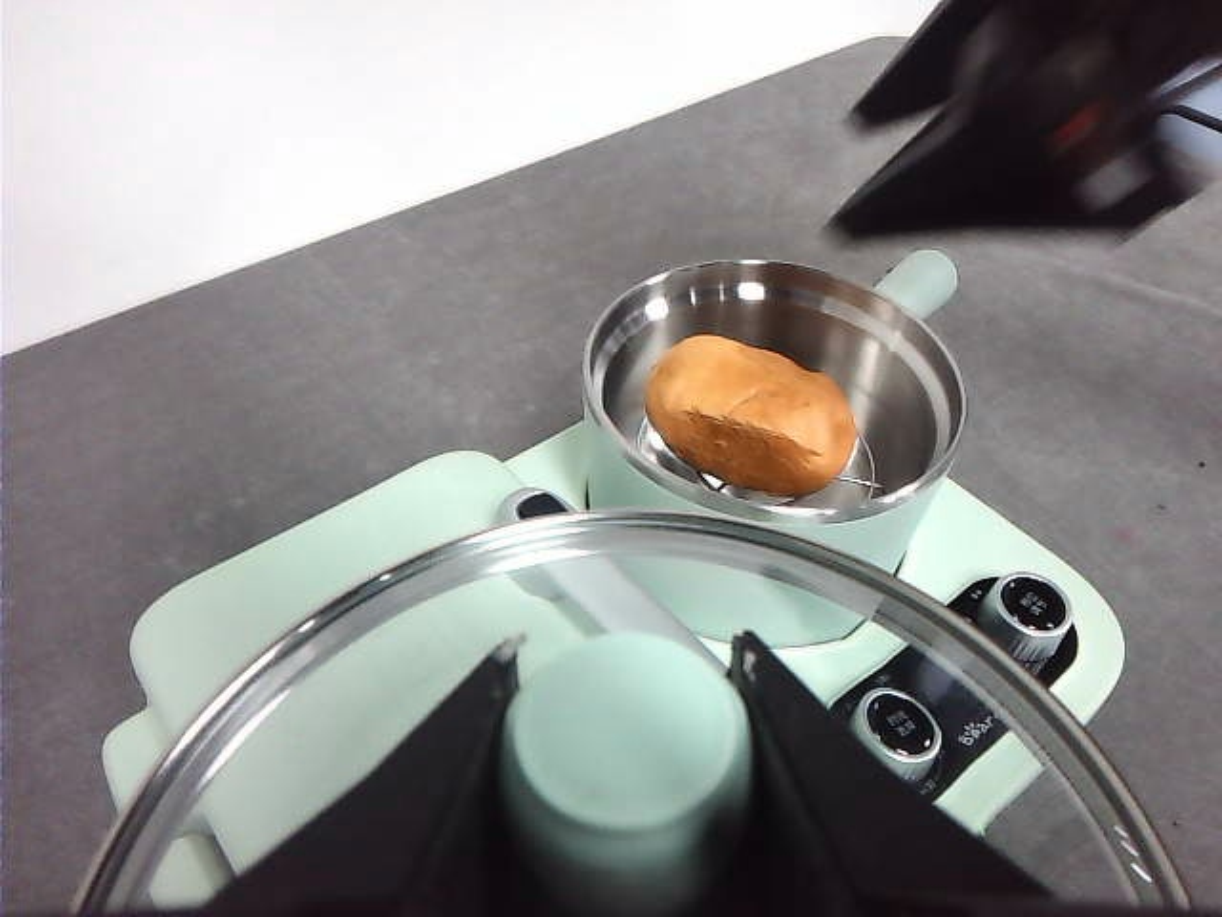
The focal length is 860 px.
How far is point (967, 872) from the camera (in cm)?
7.0
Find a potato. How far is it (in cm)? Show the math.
Pixel: (749, 413)
Edge pixels: (649, 374), (848, 461)
Span in the image = sqrt((848 - 649)**2 + (461 - 374)**2) = 217 px
True span ~ 9.0 cm
Depth = focal length * true span / span in the image = 860 * 9.0 / 217 = 35.7 cm
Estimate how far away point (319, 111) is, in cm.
59.9
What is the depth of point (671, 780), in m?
0.089
